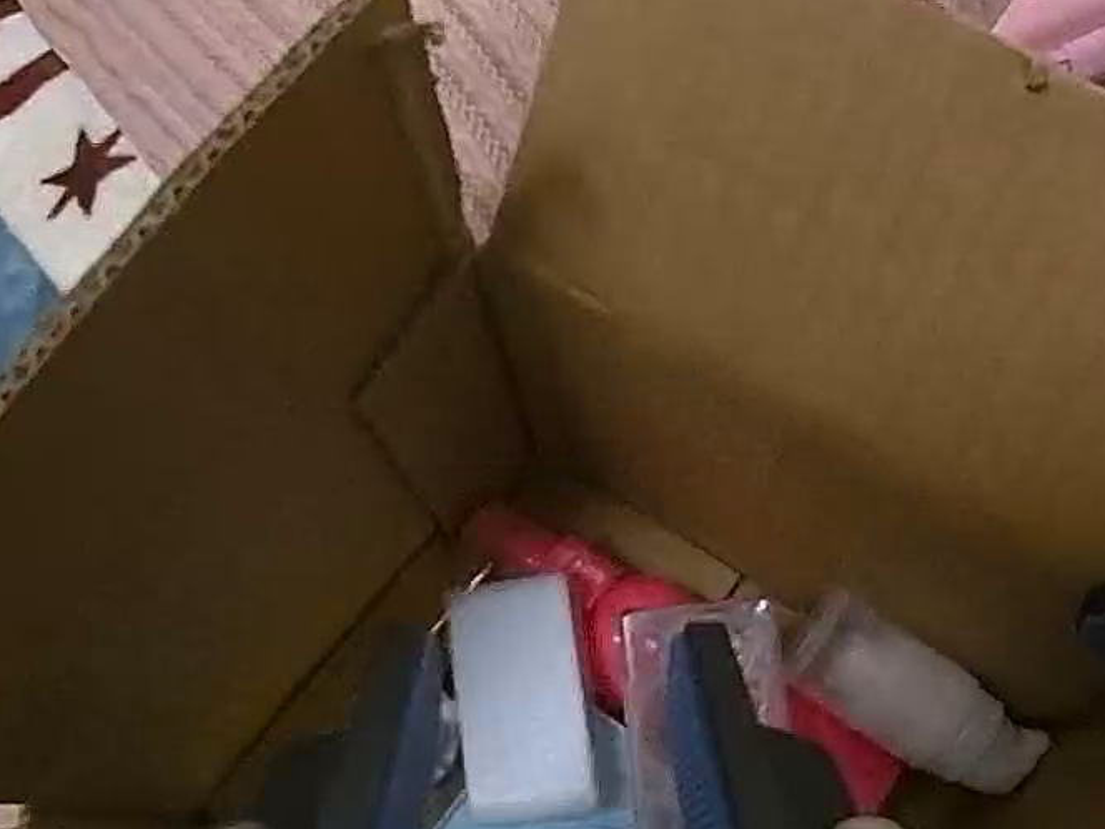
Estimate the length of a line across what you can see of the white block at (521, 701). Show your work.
True span ≈ 5.3 cm
Opposite edges: (508, 579), (535, 819)
Apparent span = √((535 - 508)² + (819 - 579)²) = 242 px
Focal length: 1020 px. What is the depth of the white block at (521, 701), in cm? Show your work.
Distance = focal length × true span / apparent span = 1020 × 5.3 / 242 = 22.3 cm
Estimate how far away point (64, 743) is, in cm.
14.4
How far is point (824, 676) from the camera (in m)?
0.208
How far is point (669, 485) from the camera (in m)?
0.223
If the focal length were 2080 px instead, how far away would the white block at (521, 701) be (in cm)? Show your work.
Distance = focal length × true span / apparent span = 2080 × 5.3 / 242 = 45.6 cm
